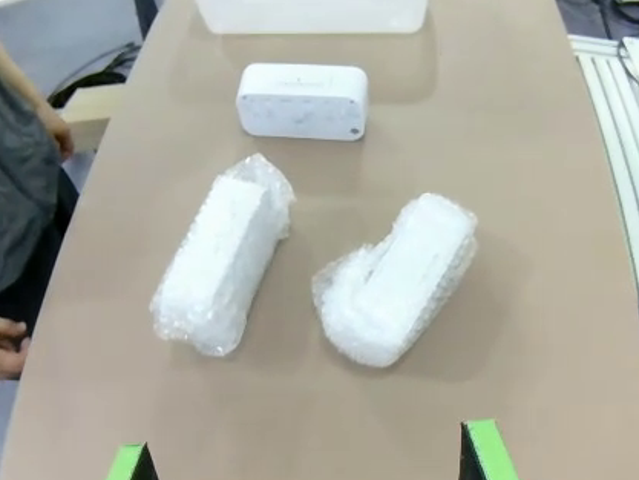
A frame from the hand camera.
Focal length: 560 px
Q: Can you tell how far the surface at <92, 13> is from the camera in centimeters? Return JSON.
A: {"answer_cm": 246.5}
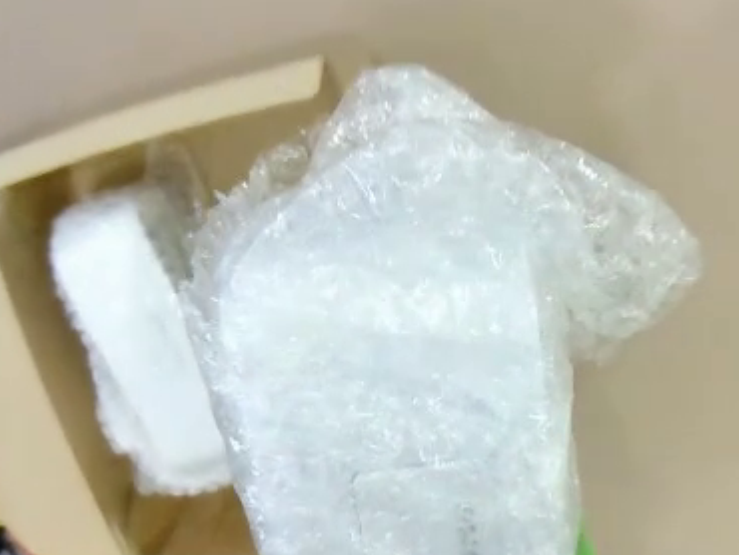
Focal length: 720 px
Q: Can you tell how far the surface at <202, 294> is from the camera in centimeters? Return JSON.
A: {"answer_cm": 10.4}
